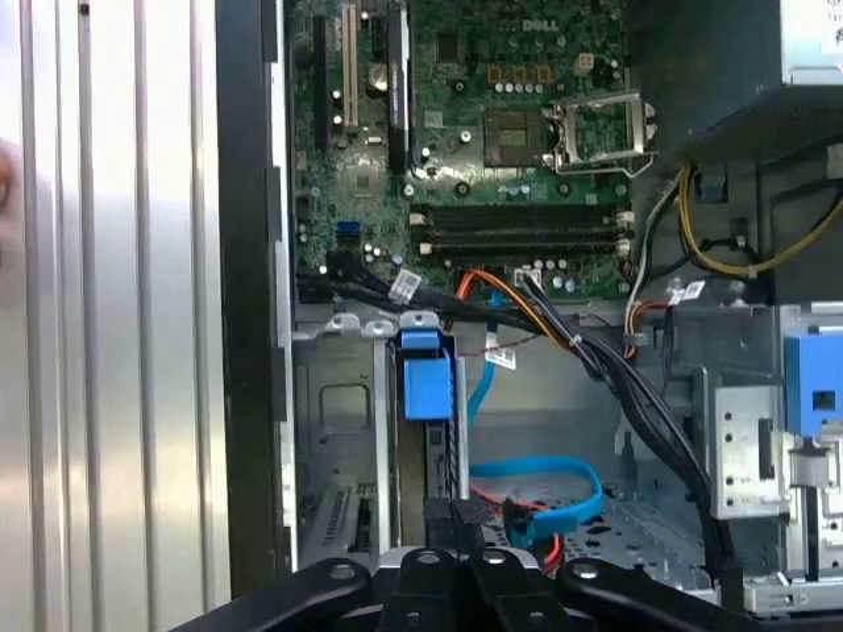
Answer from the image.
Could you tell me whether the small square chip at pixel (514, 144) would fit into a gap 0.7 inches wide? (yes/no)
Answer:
no
